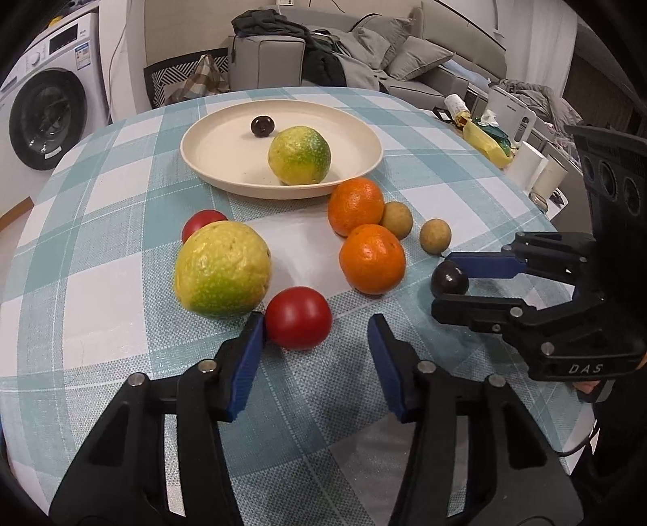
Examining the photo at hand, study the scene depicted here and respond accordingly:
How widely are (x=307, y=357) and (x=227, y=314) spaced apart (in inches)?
1.85

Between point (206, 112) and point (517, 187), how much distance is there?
0.501 meters

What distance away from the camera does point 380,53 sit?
3.165 feet

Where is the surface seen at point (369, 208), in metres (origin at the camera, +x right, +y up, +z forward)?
(0.033, 0.028, 0.148)

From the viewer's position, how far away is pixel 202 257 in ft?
0.317

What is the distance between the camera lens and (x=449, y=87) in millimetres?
1115

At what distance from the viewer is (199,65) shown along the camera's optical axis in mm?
1008

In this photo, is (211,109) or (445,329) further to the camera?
(211,109)

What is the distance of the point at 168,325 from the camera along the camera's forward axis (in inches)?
4.69

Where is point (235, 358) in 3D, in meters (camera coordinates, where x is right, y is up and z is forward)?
(-0.029, -0.037, 0.080)

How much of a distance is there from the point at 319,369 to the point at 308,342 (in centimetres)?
2.3

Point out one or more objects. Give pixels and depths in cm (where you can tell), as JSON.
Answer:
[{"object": "plate", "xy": [226, 179]}, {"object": "large citrus", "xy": [299, 155], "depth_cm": 16.2}, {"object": "small plum", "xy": [262, 125], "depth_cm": 23.6}, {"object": "tabletop", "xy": [465, 191], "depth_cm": 24.5}]

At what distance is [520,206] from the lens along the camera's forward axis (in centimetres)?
25.6

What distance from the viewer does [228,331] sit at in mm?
124

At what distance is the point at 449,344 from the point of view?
0.132 m

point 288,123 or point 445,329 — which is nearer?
point 445,329

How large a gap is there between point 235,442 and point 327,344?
0.235 feet

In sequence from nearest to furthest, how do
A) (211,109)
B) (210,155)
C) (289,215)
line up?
1. (289,215)
2. (210,155)
3. (211,109)
